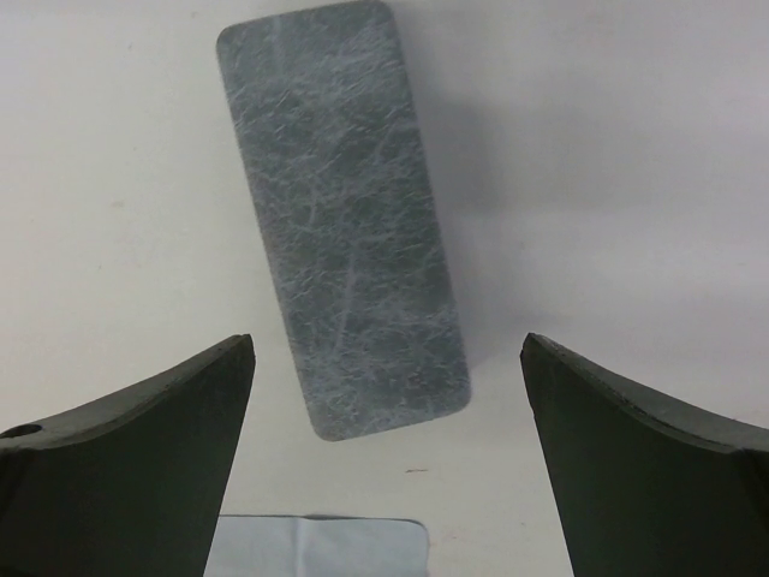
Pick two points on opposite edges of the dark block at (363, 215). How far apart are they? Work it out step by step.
True size ≈ 6.6 cm
Opposite edges: (263, 238), (432, 200)
Size in the image = sqrt((432 - 263)^2 + (238 - 200)^2) = 173 px
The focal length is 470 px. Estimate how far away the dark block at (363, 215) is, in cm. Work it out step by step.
Depth = focal length * true size / size in the image = 470 * 6.6 / 173 = 17.9 cm
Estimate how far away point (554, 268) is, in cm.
22.0
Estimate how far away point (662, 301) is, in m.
0.226
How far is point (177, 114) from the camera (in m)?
0.200
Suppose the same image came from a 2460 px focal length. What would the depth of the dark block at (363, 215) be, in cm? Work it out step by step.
Depth = focal length * true size / size in the image = 2460 * 6.6 / 173 = 93.8 cm
